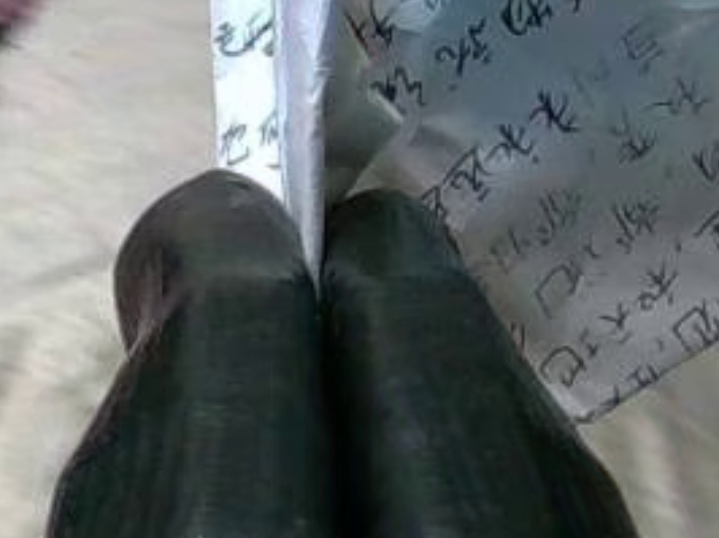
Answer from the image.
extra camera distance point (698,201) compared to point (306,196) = 3.2 centimeters
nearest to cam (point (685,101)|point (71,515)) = Point (71,515)
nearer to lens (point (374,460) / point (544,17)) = Point (374,460)
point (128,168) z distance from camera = 84.5 centimeters
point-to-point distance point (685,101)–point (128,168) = 76.0 centimeters
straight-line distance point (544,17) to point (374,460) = 6.0 centimeters
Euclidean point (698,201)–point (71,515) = 8.2 centimeters
